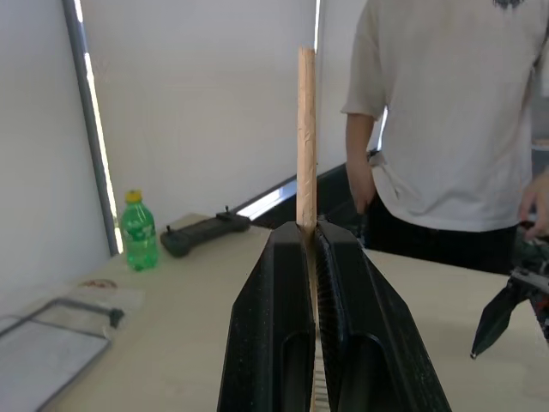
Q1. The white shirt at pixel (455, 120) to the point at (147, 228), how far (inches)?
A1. 26.8 inches.

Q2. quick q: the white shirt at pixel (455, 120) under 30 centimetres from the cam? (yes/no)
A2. No.

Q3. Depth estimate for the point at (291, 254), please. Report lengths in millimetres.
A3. 77 millimetres.

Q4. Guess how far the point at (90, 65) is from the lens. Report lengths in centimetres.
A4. 84.1 centimetres.

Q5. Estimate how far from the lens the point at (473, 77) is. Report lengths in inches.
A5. 27.3 inches.

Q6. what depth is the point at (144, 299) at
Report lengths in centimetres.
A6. 58.5 centimetres.

